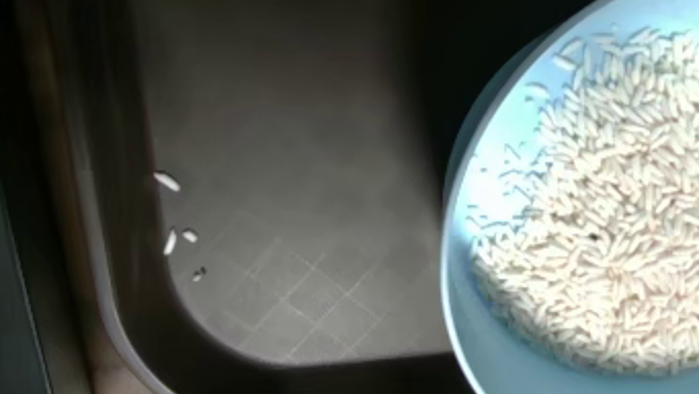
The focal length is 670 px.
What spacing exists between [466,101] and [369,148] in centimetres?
2.8

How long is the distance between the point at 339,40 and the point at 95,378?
0.115 m

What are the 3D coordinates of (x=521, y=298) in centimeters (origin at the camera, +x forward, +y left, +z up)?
(18.2, -4.8, -2.8)

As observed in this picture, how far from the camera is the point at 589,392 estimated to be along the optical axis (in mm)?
174

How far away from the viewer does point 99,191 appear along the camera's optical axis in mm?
164

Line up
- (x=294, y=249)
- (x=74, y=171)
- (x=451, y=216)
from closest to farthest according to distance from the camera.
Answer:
(x=451, y=216) → (x=74, y=171) → (x=294, y=249)

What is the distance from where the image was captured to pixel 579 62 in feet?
0.558

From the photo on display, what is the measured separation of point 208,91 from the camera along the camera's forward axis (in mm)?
168

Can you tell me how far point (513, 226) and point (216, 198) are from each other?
80 mm

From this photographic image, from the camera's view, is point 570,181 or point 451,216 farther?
point 570,181

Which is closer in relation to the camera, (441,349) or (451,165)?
(451,165)

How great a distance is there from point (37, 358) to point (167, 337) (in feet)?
0.118

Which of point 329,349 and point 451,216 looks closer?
point 451,216

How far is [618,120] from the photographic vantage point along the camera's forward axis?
0.173 meters

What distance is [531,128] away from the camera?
0.174 m

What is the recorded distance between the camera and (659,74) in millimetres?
171

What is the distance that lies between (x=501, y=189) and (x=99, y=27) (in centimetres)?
10.8

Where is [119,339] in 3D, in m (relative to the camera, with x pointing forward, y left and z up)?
(0.170, 0.057, -0.036)

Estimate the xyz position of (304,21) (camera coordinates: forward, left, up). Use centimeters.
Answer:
(16.6, 1.1, 4.3)

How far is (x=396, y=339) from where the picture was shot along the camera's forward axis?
19.4 centimetres

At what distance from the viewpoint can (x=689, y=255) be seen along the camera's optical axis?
17.6cm

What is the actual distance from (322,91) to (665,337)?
0.115 metres

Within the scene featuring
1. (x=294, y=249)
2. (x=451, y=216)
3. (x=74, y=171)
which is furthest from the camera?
(x=294, y=249)
